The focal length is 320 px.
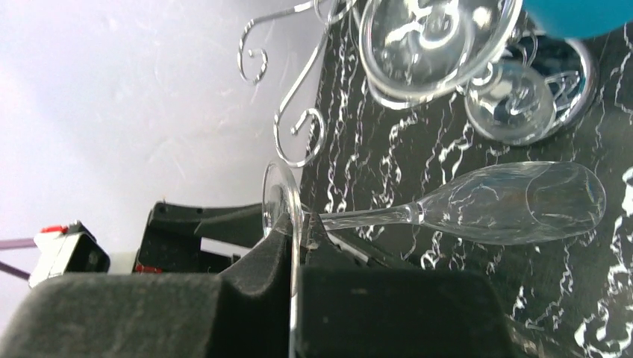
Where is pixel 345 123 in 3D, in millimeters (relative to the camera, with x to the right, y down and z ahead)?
(58, -122, 672)

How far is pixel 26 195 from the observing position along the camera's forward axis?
1.682 ft

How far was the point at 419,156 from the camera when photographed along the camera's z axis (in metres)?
0.53

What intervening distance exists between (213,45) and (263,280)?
635 mm

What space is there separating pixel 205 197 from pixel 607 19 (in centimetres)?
65.3

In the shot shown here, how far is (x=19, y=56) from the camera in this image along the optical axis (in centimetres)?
46.6

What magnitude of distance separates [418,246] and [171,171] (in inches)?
18.80

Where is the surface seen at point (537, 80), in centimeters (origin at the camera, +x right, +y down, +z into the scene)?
(26.2, -12.2, 38.2)

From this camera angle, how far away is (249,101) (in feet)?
2.24

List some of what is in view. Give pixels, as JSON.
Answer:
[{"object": "clear wine glass", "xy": [514, 202]}]

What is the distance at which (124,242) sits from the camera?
24.15 inches

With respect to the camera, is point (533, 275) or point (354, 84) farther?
point (354, 84)

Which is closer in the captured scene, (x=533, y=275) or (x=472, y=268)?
(x=533, y=275)

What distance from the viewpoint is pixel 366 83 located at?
2.063 ft

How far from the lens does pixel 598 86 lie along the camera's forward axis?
35.4 cm

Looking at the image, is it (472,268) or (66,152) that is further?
(66,152)

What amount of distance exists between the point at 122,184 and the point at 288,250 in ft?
1.97

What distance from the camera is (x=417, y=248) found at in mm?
523
